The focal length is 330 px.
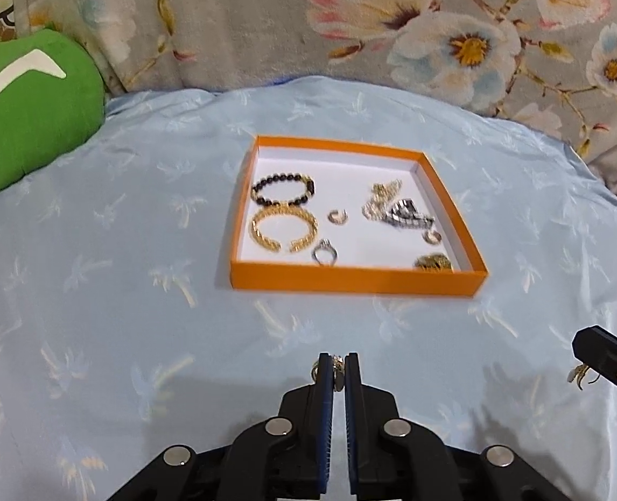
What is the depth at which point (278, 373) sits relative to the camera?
202 mm

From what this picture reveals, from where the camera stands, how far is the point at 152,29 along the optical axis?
0.399 m

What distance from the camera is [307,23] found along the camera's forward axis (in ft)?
1.386

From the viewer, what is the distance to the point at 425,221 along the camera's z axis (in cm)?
32.6

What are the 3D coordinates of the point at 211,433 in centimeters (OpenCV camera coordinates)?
(-5.9, 10.6, 16.8)

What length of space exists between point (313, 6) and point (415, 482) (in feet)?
1.762

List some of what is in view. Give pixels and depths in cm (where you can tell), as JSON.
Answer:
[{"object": "gold hook", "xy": [581, 375]}, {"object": "small gold ring", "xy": [338, 369]}, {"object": "gold cuff bracelet", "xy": [283, 234]}, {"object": "orange tray", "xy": [355, 280], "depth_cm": 24.5}, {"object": "green round cushion", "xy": [10, 118]}, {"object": "floral grey quilt", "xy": [392, 8], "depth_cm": 38.6}]

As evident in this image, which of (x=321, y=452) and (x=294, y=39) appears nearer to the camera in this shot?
(x=321, y=452)

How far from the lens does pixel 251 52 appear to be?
458mm

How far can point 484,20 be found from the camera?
1.205ft

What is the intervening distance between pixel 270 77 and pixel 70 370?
503 millimetres

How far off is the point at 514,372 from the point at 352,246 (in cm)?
18.0

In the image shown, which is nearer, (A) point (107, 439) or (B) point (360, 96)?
(A) point (107, 439)

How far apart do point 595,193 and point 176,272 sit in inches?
29.40

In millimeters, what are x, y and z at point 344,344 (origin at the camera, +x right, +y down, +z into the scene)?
(25, 65, 224)

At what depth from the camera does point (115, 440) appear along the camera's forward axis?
0.500ft

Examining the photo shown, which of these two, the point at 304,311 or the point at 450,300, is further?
the point at 450,300

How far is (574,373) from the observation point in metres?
0.129
